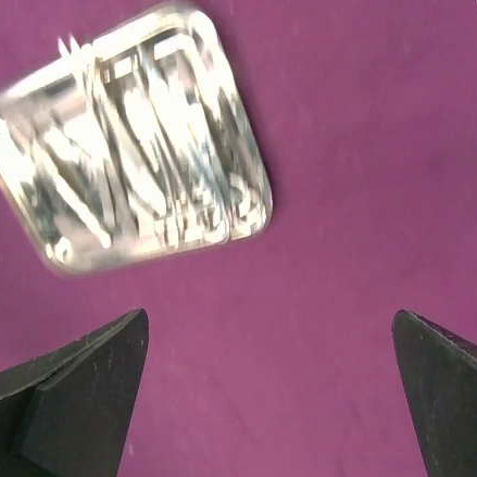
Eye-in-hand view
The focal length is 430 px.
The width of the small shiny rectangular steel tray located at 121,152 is 17.0 cm.
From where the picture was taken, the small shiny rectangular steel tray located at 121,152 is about 34.0 cm away.
